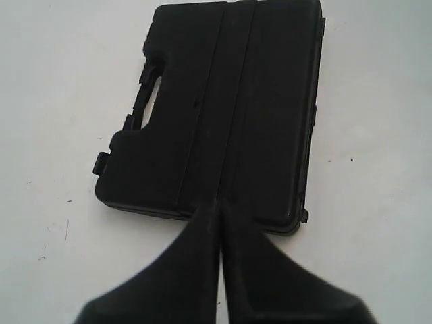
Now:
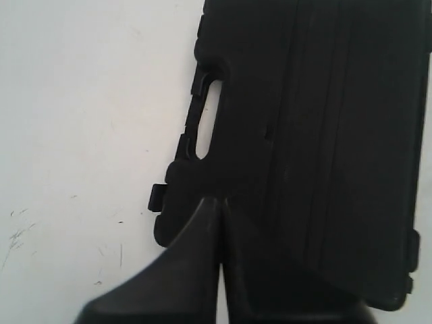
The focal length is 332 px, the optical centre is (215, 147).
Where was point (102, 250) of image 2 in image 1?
[49, 227]
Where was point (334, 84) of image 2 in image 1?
[248, 66]
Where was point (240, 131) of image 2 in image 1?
[175, 104]
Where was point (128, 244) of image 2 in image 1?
[75, 219]
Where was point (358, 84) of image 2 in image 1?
[266, 64]
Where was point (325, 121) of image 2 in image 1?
[241, 92]
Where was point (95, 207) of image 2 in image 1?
[48, 189]
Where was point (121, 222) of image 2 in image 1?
[70, 201]
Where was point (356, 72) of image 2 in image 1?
[265, 57]
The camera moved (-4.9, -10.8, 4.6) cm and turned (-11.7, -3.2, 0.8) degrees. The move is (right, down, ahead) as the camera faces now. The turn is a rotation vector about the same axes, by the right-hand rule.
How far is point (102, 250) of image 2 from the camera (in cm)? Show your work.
Match in image 1: (49, 227)
Lens distortion: small
Corrected for the turn = (49, 227) rotated by (11.7, 3.2, -0.8) degrees = (76, 159)
Disparity in y = 159 - 250 = -91 px
Pixels from centre = 159 - 147 = 12 px
Depth = (focal length * move down - pixels from centre * move ahead) / disparity = (332 * (-10.8) - 12 * 4.6) / (-91) = (-3585.6 - 55.2) / (-91) = -3640.8 / (-91) = 40.0 cm
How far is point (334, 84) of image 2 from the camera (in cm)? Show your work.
Match in image 1: (248, 66)
Lens distortion: small
Corrected for the turn = (248, 66) rotated by (11.7, 3.2, -0.8) degrees = (268, -12)
Disparity in y = -12 - 84 = -96 px
Pixels from centre = -12 - 147 = -159 px
Depth = (focal length * move down - pixels from centre * move ahead) / disparity = (332 * (-10.8) - (-159) * 4.6) / (-96) = (-3585.6 - (-731.4)) / (-96) = -2854.2 / (-96) = 29.7 cm
